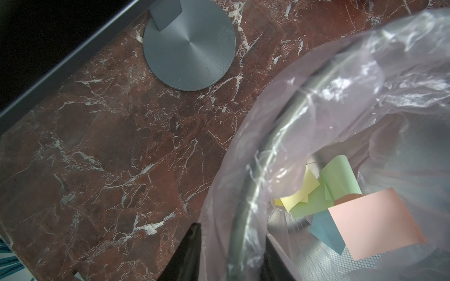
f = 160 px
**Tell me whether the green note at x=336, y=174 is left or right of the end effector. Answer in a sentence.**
To center on the green note at x=336, y=174, the arm must translate right.

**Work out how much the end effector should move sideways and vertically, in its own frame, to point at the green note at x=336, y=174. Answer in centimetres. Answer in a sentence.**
The in-plane displacement from the gripper axis to the green note at x=336, y=174 amounts to 15.7 cm to the right and 5.1 cm down.

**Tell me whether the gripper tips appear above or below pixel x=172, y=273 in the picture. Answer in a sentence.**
The gripper tips appear above pixel x=172, y=273 in the picture.

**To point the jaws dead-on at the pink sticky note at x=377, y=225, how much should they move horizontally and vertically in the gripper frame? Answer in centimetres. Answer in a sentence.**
Aligning the claw with the pink sticky note at x=377, y=225 in the tool frame takes 17.0 cm to the right and 7.1 cm down.

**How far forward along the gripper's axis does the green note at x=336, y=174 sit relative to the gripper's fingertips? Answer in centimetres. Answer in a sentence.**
The fingertips would draw level with the green note at x=336, y=174 after a forward move of 11.4 cm.

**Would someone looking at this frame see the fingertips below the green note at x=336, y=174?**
Yes.

